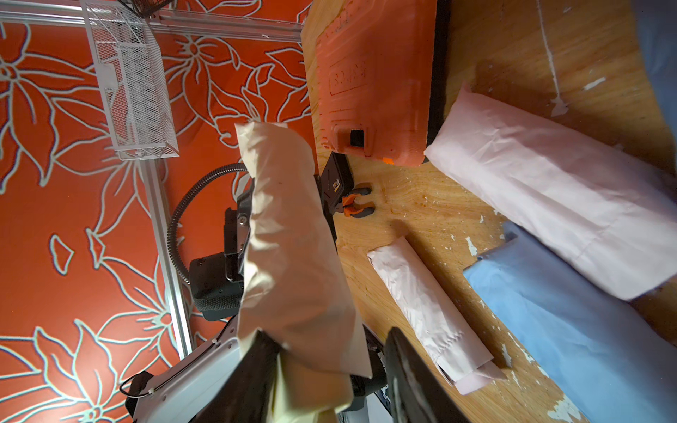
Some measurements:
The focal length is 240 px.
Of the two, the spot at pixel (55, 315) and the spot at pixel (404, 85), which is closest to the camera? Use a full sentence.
Between the spot at pixel (55, 315) and the spot at pixel (404, 85), the lens is nearest to the spot at pixel (404, 85).
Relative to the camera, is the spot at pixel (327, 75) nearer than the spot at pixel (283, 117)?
yep
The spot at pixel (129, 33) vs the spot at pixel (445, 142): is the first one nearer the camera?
nope
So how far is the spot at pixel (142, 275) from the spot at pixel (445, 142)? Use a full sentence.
Between the spot at pixel (142, 275) and the spot at pixel (445, 142), the distance is 717 millimetres.
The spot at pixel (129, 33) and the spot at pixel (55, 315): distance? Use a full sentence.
distance from the spot at pixel (129, 33) to the spot at pixel (55, 315) is roughly 607 millimetres
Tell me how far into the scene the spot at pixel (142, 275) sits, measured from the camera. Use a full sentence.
The camera is separated from the spot at pixel (142, 275) by 589 millimetres.
